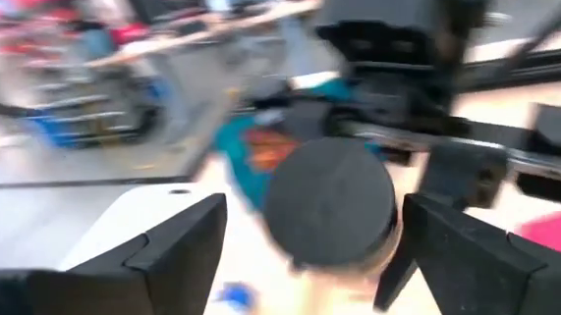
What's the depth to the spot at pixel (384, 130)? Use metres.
0.163 metres.

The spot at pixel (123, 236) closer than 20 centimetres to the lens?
No.

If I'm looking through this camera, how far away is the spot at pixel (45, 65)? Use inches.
105.7 inches.

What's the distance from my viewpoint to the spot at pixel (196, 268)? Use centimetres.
8.2 centimetres.

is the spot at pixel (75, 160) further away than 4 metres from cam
No.

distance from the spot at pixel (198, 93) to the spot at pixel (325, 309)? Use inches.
132.6 inches.

